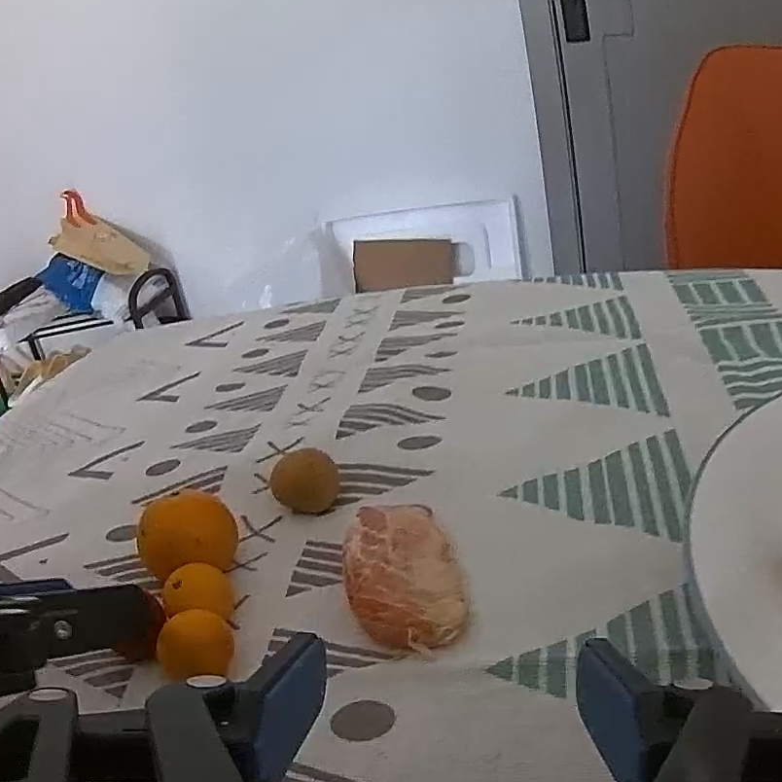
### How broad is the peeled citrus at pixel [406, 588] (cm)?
roughly 4.1 cm

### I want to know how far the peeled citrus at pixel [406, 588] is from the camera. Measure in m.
roughly 0.222 m

